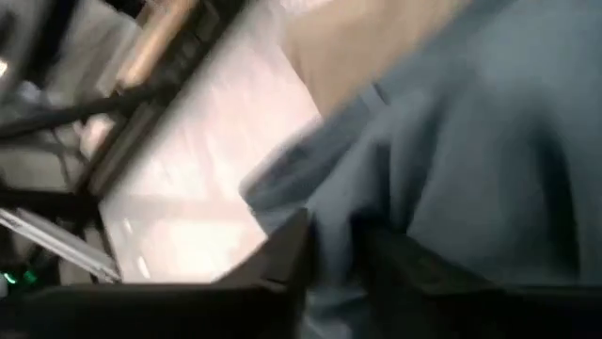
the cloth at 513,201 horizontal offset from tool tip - right by 64 mm
